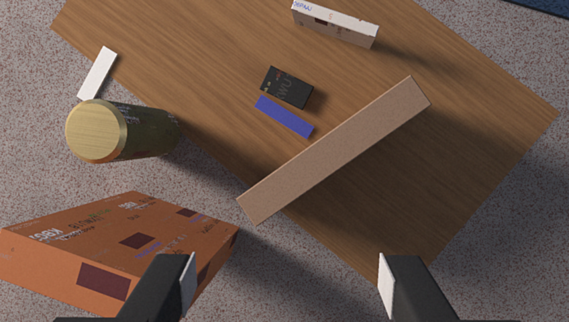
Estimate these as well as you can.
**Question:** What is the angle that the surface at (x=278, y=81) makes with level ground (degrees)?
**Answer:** 0 degrees.

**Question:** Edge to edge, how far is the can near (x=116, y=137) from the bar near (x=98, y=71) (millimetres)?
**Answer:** 57 millimeters.

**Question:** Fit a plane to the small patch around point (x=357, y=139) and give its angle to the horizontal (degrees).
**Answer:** 0 degrees.

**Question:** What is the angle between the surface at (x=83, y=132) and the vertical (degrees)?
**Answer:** 90 degrees.

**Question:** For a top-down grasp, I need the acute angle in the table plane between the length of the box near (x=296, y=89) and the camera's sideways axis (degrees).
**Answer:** 26 degrees.

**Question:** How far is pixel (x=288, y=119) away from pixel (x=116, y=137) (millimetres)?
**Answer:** 184 millimeters.

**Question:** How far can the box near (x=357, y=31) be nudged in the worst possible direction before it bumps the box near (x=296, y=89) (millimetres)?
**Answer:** 51 millimeters.

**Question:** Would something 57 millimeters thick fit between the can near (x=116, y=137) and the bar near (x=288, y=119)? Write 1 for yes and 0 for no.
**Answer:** 1

